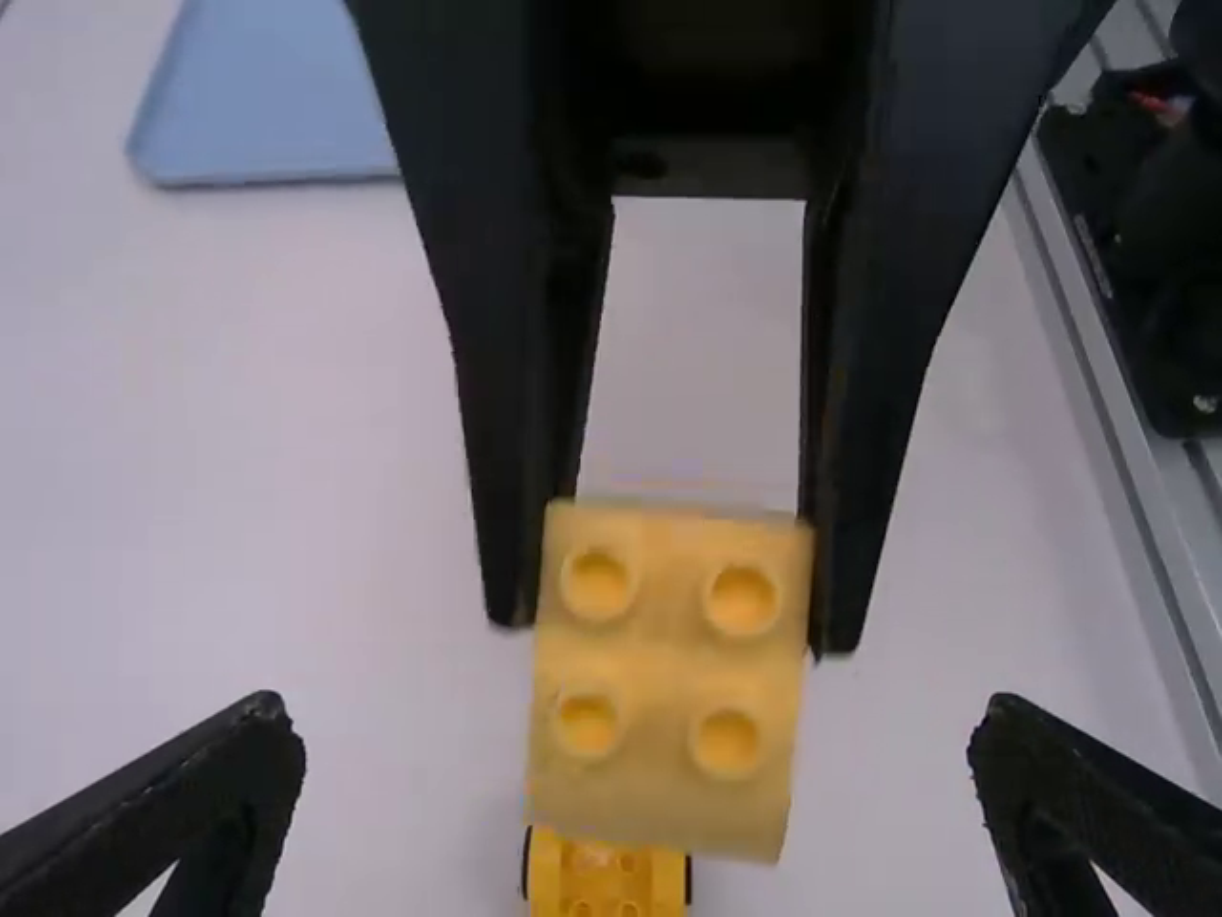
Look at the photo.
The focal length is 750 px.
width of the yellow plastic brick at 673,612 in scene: 1.1 inches
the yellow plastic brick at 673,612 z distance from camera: 3.2 inches
